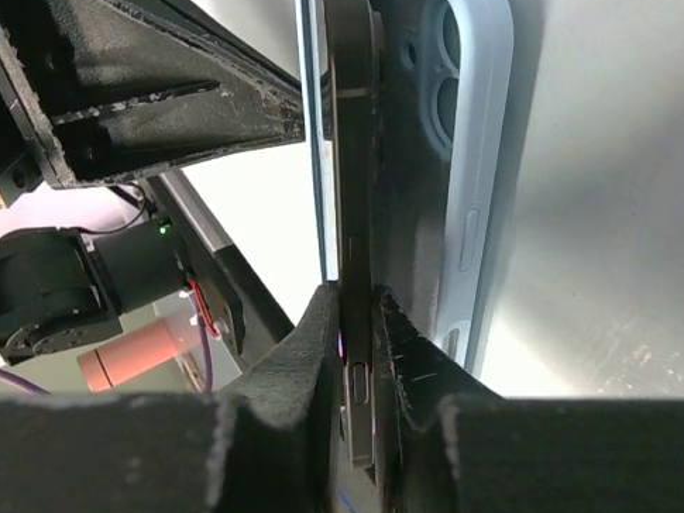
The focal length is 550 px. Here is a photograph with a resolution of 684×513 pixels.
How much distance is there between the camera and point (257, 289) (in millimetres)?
373

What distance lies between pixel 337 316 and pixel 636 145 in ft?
0.236

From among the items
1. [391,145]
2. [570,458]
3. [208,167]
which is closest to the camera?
[570,458]

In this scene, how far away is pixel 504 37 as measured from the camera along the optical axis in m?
0.101

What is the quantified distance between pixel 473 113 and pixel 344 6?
0.032m

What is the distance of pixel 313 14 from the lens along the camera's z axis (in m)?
0.147

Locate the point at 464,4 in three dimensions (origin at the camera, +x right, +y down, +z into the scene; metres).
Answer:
(0.022, -0.046, 0.097)

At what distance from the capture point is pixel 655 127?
8.9 cm

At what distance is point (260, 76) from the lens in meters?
0.168

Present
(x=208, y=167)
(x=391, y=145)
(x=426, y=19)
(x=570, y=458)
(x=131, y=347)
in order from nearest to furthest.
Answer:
(x=570, y=458)
(x=426, y=19)
(x=391, y=145)
(x=208, y=167)
(x=131, y=347)

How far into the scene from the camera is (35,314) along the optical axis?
1.236ft

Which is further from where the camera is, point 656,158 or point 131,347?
point 131,347

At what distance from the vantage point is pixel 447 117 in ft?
0.421

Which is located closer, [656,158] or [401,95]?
[656,158]

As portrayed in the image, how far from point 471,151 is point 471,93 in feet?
0.042

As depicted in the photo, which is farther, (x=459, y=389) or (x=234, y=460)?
(x=459, y=389)

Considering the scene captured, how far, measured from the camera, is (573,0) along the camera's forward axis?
9.2 cm

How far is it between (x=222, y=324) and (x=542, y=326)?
32.5 cm

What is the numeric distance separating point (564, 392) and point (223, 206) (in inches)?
9.86

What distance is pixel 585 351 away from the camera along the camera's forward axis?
0.124 metres

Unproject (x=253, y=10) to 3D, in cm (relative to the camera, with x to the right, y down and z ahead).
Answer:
(-3.3, -9.1, 20.0)

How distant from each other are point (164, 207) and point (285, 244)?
0.227 m

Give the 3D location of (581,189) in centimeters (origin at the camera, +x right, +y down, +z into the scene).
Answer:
(4.8, -1.3, 10.7)
